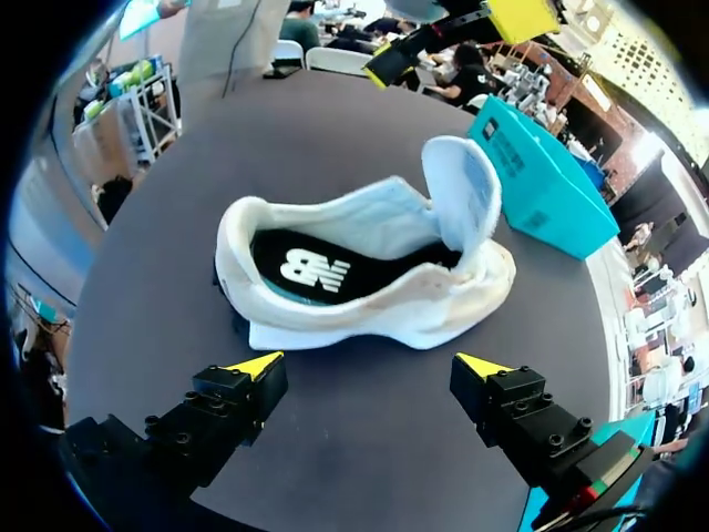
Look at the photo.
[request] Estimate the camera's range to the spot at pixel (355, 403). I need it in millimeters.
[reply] roughly 180 mm
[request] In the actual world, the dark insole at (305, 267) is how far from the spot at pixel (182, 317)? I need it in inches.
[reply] roughly 5.8 in
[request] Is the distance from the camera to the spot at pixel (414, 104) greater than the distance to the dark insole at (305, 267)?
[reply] yep
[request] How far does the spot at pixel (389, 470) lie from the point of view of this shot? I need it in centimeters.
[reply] roughly 15.4 cm
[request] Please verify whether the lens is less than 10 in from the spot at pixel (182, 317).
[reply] yep
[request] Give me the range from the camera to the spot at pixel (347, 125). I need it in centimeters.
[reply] roughly 37.9 cm
